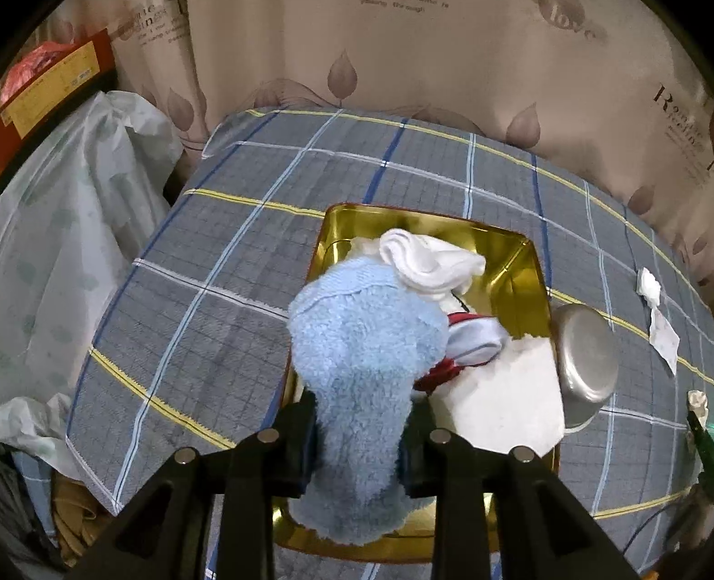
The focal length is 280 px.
Q1. is the point at (x=469, y=83) behind the point at (x=352, y=482) depth-wise
A1. yes

Q2. What depth would a depth sensor at the camera report for the point at (x=378, y=355)? No need to be exact.
A2. 0.10 meters

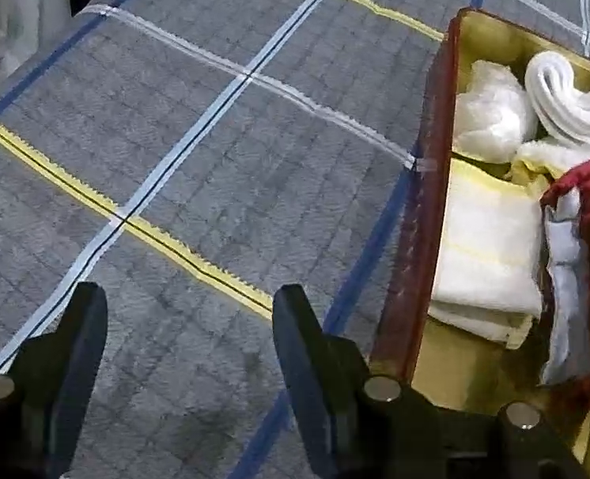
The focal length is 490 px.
Q3. is the point at (x=112, y=405) behind the point at (x=561, y=418) depth-wise
A3. no

Q4. What depth would a depth sensor at the camera report for the point at (x=491, y=345)? No need to be exact.
A4. 0.22 meters

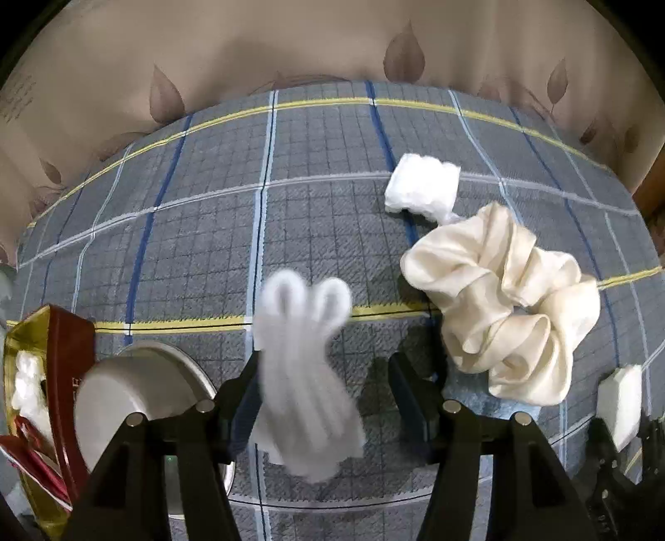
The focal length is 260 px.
Q5. is the point at (x=276, y=306) behind the point at (x=495, y=232) depth-wise
A5. yes

Q6. What depth would a depth sensor at the camera report for the point at (x=301, y=504)? No need to be exact.
A6. 0.10 meters

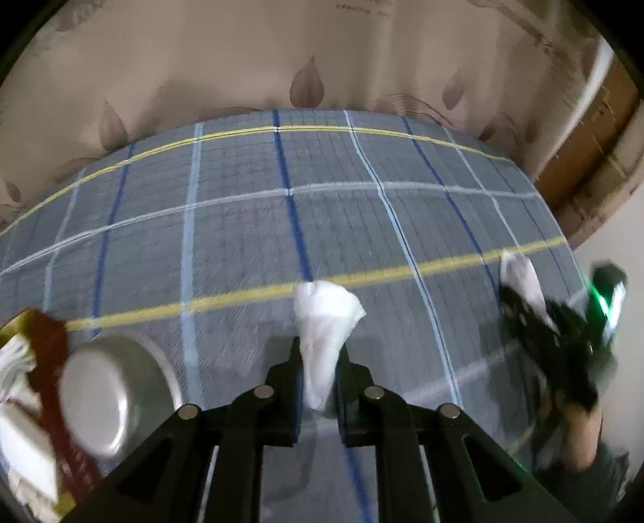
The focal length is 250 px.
Q7. What depth would a depth sensor at the camera report for the point at (x=169, y=149)? No need to be exact.
A7. 0.25 meters

